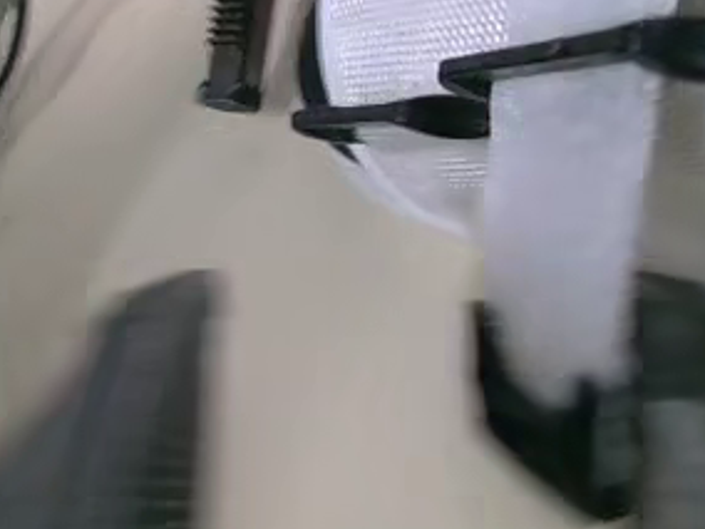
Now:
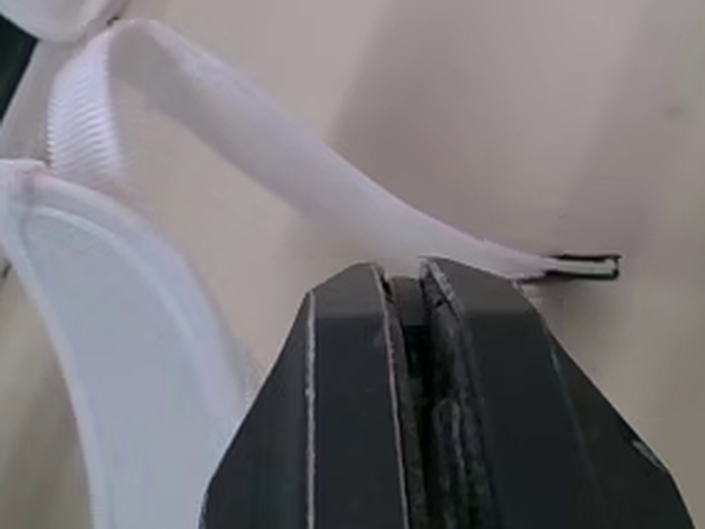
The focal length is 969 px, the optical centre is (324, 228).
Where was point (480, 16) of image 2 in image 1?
out of view
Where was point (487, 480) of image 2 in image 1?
on the gripper
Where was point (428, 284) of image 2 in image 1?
on the gripper
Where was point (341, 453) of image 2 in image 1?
on the gripper
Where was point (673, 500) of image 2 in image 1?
on the gripper
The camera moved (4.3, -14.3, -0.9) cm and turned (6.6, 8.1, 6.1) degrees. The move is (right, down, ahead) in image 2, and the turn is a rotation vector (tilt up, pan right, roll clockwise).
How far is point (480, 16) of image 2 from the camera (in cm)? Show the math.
In image 1: out of view, so can't triangulate
Depth by eye ≈ 22.2 cm
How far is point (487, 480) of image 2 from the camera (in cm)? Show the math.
In image 1: it moves with the camera, so can't triangulate
Depth by eye ≈ 6.5 cm
